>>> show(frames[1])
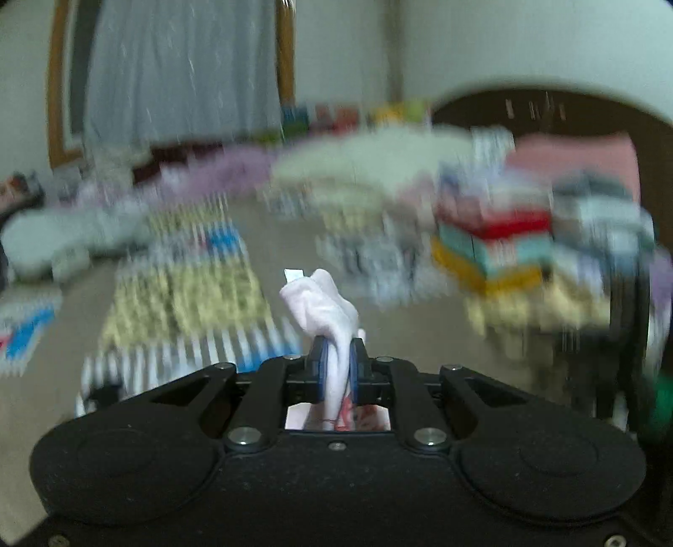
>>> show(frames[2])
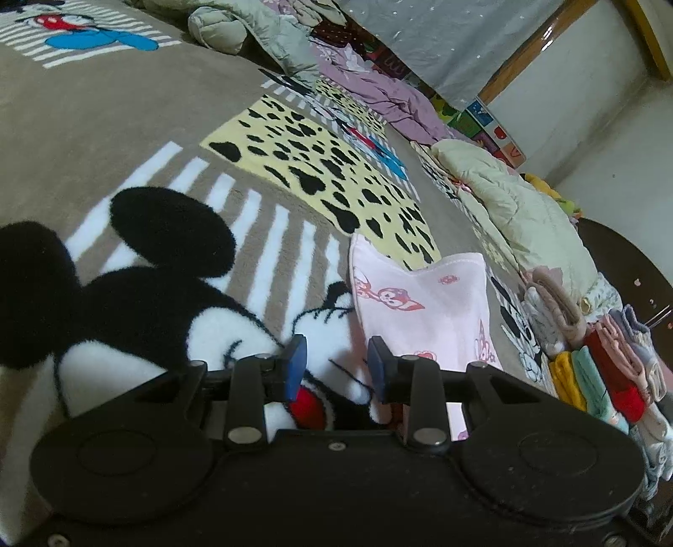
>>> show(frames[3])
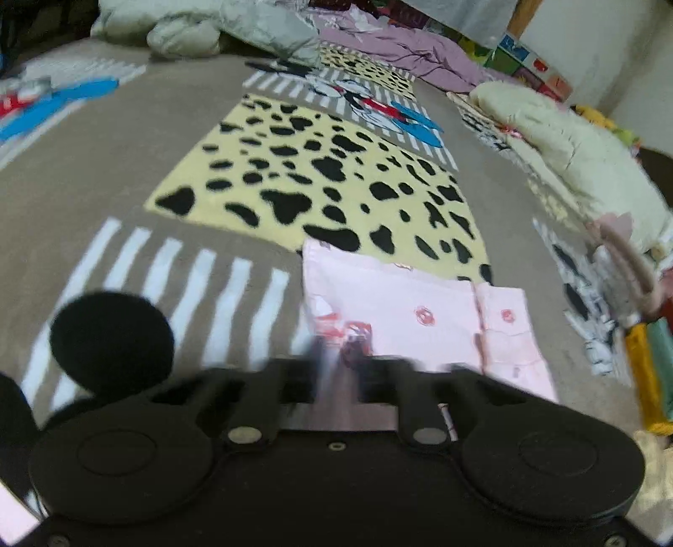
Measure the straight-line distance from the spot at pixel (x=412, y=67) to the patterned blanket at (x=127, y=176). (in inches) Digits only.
39.7
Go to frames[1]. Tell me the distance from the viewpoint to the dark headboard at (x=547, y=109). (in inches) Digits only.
36.8
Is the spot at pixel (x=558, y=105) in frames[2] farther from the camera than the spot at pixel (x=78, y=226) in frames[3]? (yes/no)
Yes.
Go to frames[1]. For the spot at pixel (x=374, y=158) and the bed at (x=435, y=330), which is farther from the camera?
spot at pixel (x=374, y=158)
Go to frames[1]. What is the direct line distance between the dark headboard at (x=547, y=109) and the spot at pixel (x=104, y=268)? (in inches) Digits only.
63.7
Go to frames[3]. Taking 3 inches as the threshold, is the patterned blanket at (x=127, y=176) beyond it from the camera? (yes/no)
Yes.
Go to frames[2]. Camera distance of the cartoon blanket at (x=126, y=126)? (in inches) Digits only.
6.6
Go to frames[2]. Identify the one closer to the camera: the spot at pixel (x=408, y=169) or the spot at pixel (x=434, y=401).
spot at pixel (x=434, y=401)
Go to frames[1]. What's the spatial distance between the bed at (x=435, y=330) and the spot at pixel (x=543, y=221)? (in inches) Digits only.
12.0
